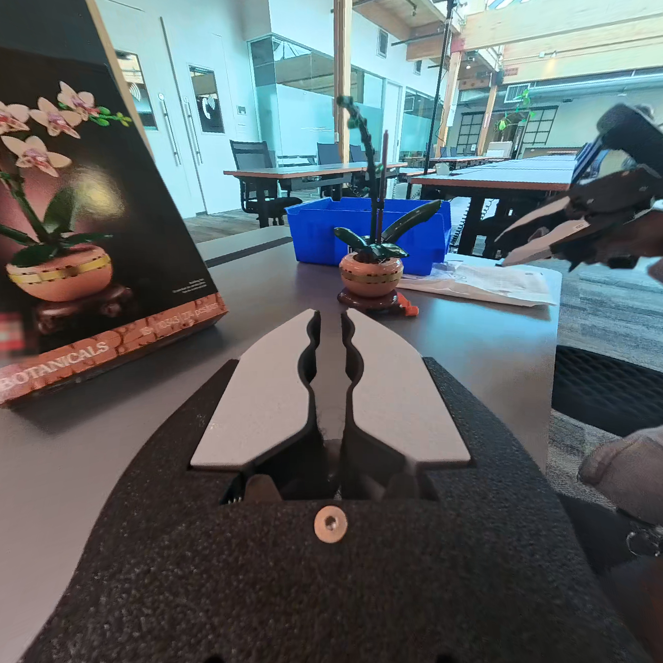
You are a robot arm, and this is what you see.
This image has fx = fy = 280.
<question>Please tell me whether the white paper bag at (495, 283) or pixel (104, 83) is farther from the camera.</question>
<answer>For the white paper bag at (495, 283) versus pixel (104, 83), the deeper object is the white paper bag at (495, 283).</answer>
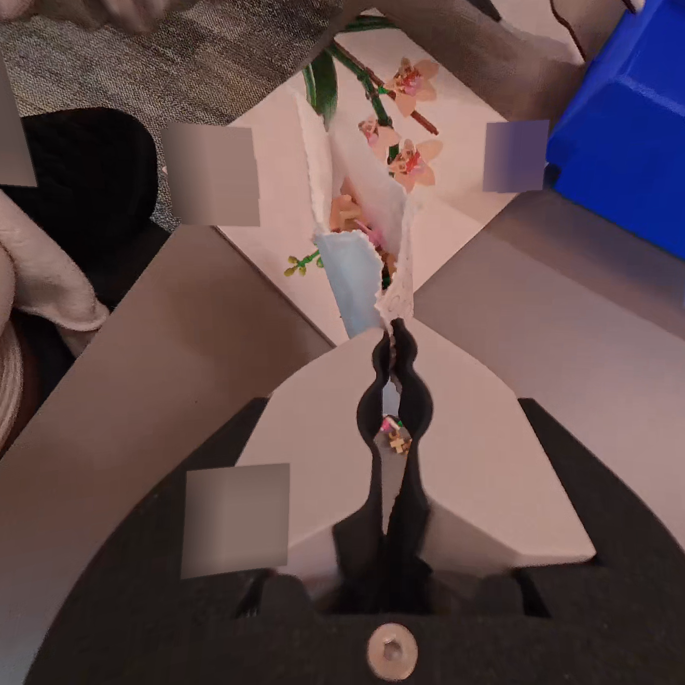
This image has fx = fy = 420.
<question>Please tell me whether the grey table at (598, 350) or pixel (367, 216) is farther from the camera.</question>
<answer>For the grey table at (598, 350) versus pixel (367, 216), the deeper object is the grey table at (598, 350).</answer>
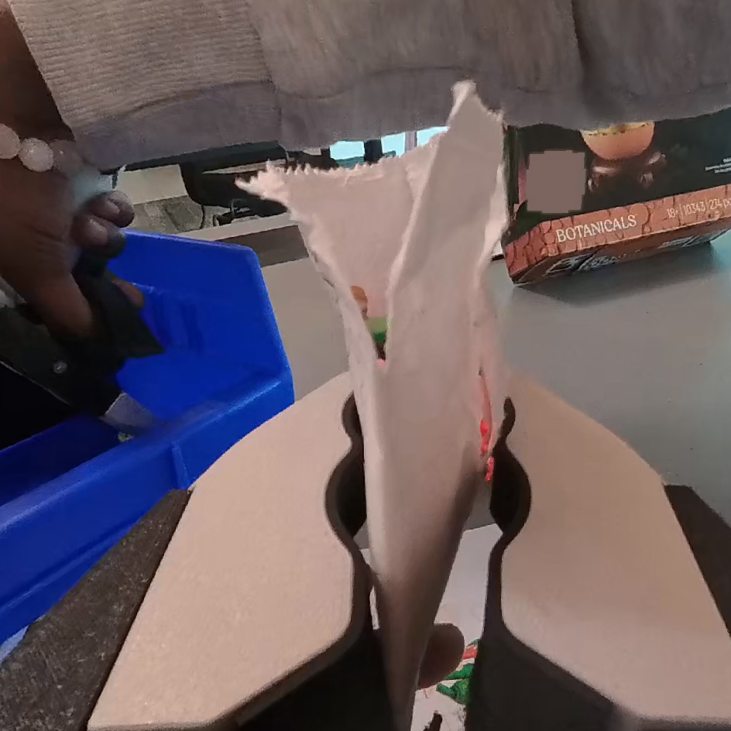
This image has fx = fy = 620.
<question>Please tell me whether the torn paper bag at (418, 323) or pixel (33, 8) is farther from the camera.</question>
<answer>For the torn paper bag at (418, 323) versus pixel (33, 8), the deeper object is pixel (33, 8).</answer>
